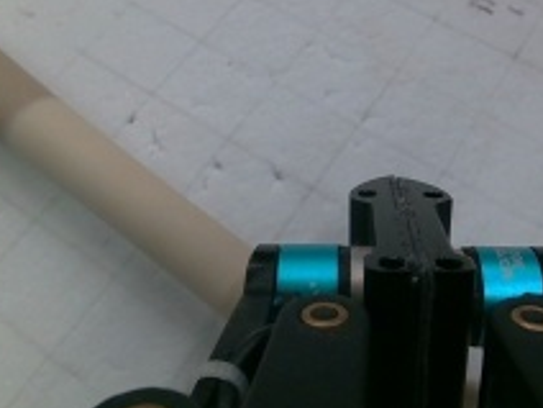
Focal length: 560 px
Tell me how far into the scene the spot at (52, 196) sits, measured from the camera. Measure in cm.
13 centimetres

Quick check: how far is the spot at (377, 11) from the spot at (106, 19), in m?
0.07 metres

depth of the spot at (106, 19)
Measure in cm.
15 centimetres

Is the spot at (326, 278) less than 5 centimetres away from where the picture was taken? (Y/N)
N

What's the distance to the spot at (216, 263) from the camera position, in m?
0.11 metres

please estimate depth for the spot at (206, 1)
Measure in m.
0.15 metres

